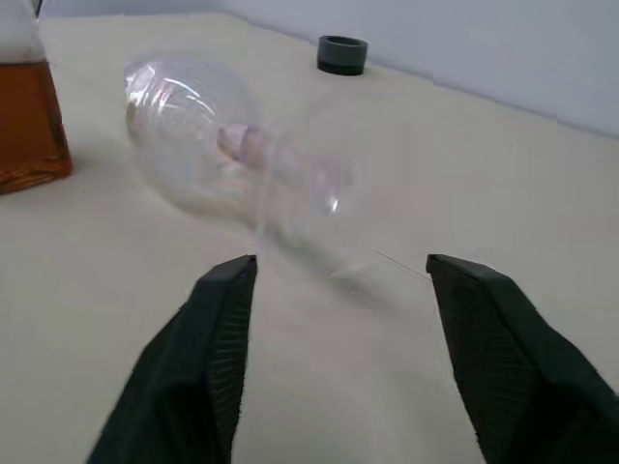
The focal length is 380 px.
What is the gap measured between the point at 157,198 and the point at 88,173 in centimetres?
5.3

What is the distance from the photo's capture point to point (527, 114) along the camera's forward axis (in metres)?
0.49

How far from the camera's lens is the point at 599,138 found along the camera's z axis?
0.46 m

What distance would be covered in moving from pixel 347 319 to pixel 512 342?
0.11 m

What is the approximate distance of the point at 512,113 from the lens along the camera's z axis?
1.591 ft

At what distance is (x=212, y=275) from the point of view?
3.09 inches

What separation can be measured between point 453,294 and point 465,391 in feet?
0.07

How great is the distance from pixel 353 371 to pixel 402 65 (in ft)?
1.73

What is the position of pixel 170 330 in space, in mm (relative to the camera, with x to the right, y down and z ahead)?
(-23, 17, 66)

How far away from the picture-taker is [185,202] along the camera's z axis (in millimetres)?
226

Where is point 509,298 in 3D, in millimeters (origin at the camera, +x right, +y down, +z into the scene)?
(39, 12, 71)

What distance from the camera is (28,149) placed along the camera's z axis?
206 mm

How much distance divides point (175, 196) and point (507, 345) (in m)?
0.20

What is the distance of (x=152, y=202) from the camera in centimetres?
22.4

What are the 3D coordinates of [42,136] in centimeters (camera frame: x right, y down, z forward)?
(-14.6, -5.4, 20.9)

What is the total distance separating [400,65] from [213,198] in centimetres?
44.0

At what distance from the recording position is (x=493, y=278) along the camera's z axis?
2.95 inches

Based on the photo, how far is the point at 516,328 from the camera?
6.4cm
